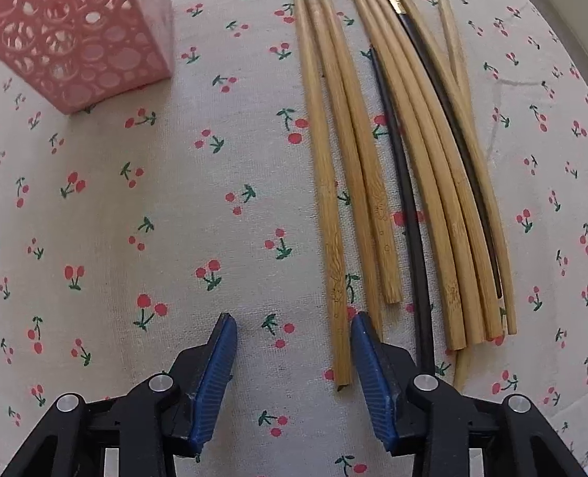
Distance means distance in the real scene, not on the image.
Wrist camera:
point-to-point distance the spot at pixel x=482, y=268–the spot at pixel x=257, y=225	9 cm
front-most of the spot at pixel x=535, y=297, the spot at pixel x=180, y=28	the spot at pixel x=535, y=297
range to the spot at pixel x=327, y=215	13 cm
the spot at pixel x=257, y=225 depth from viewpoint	13 cm
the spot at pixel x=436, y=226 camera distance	12 cm
